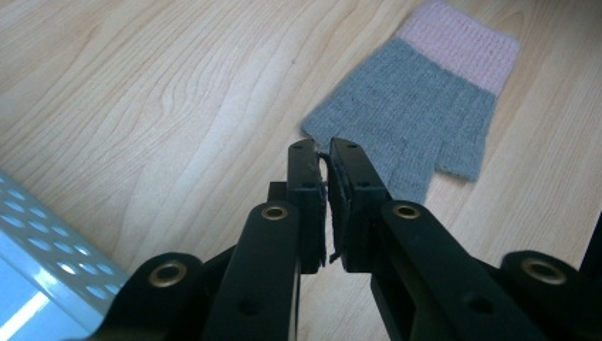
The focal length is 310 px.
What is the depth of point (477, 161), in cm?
21.0
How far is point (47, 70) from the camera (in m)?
0.199
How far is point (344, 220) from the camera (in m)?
0.087
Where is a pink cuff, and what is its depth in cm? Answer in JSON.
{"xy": [470, 50], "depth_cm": 23.5}
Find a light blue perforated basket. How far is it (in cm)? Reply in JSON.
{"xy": [61, 282], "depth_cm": 9.3}
